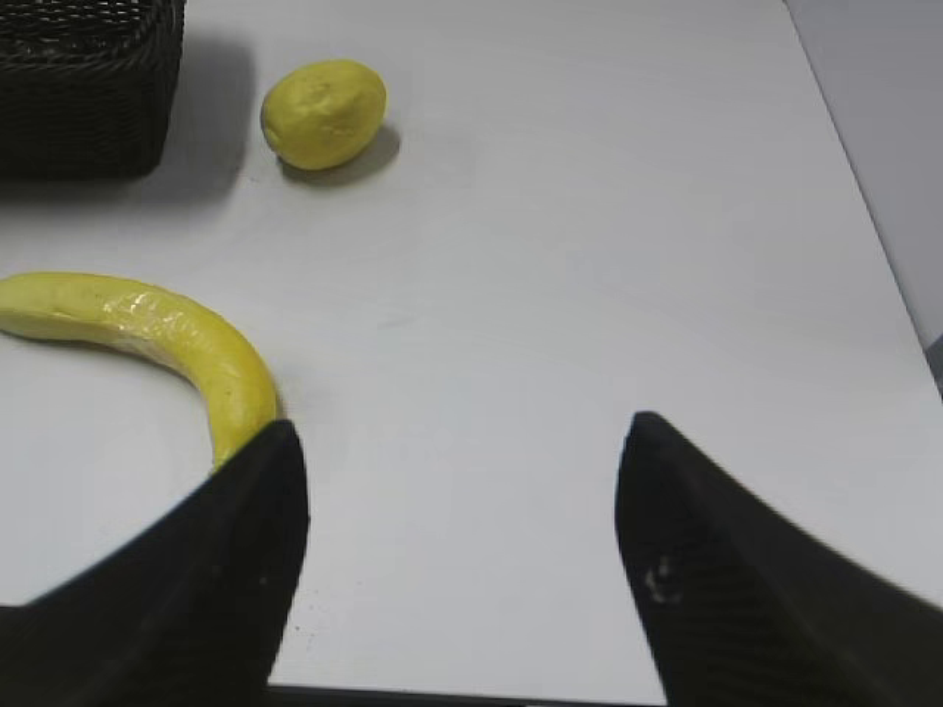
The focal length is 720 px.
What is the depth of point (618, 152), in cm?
48.6
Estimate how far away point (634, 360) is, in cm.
38.3
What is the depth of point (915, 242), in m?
0.421
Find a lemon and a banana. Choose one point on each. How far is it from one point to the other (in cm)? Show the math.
Lemon: at (323, 112), depth ≈ 42.3 cm
Banana: at (155, 340), depth ≈ 34.1 cm
Gap across the image ≈ 14.5 cm
Depth gap = 42.3 - 34.1 = 8.2 cm
Total distance = sqrt(gap across the image^2 + depth gap^2) = sqrt(14.5^2 + 8.2^2) = 16.7 cm
